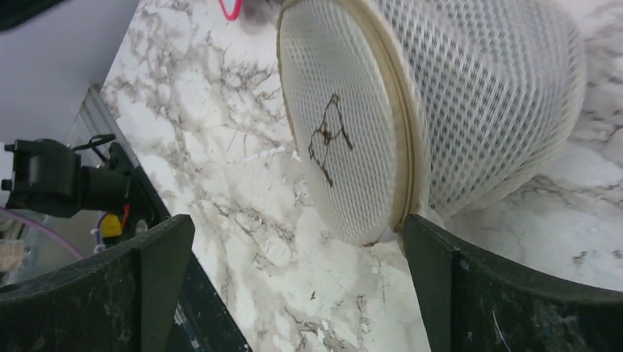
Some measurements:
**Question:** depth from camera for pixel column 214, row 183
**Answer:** 41.0 cm

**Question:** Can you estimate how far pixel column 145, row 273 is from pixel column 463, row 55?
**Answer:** 15.1 cm

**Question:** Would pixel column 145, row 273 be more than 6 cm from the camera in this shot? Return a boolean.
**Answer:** true

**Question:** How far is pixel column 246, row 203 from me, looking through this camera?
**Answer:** 37.2 cm

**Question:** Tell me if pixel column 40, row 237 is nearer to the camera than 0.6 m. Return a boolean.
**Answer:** false

